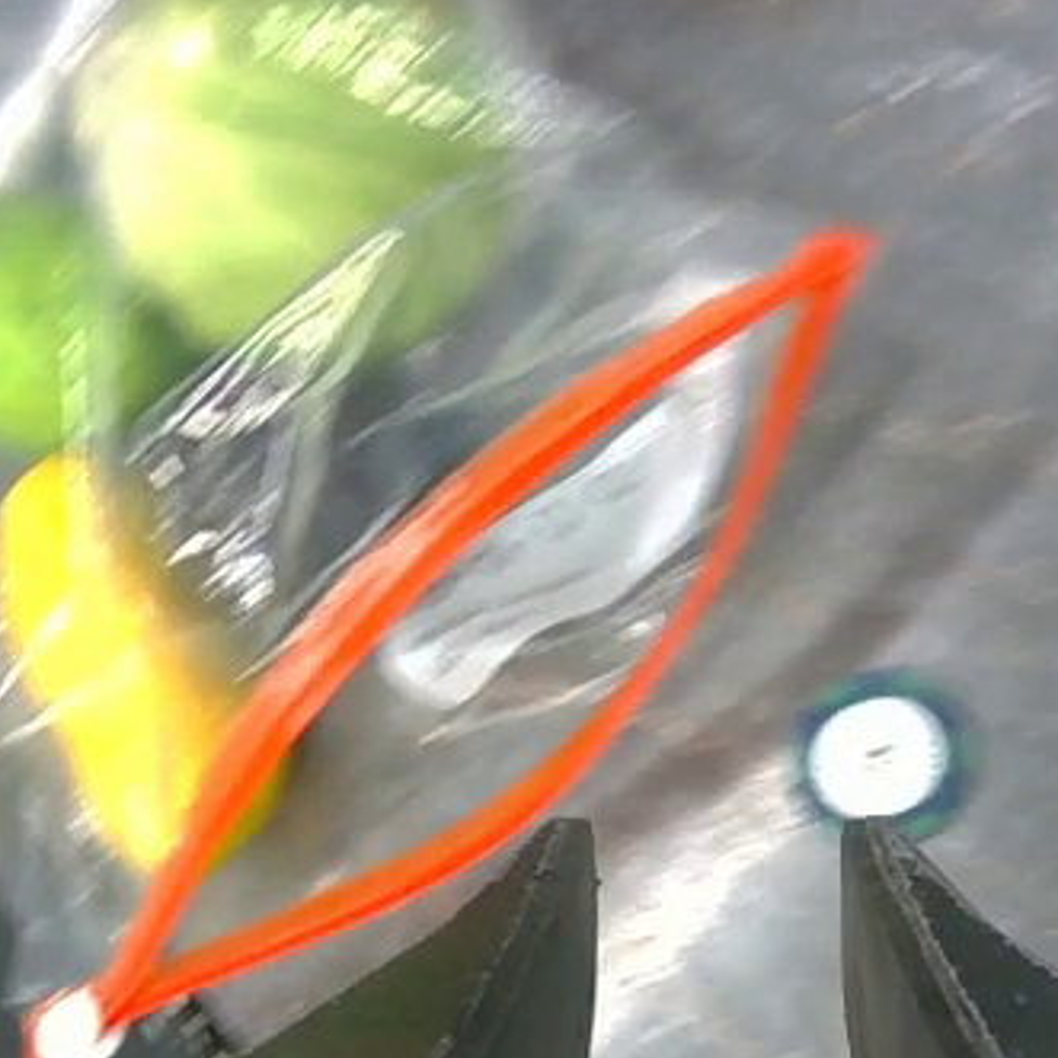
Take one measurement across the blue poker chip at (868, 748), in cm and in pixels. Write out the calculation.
Physical size ~ 3.9 cm
Opposite edges: (801, 737), (974, 766)
Size in the image = sqrt((974 - 801)**2 + (766 - 737)**2) = 175 px
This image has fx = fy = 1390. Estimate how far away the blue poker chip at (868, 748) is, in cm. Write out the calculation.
Depth = focal length * physical size / size in the image = 1390 * 3.9 / 175 = 31.0 cm
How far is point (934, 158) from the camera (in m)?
0.333
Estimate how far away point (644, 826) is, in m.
0.320
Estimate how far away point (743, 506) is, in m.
0.297
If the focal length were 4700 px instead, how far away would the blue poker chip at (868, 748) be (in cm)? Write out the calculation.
Depth = focal length * physical size / size in the image = 4700 * 3.9 / 175 = 104.7 cm
